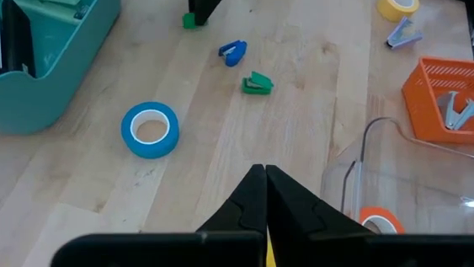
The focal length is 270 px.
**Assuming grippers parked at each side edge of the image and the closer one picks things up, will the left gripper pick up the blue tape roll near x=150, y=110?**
yes

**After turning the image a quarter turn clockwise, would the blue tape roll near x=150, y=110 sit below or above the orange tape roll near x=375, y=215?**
above

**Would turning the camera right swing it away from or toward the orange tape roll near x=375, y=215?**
toward

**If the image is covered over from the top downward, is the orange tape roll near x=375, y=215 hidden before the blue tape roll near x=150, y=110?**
no

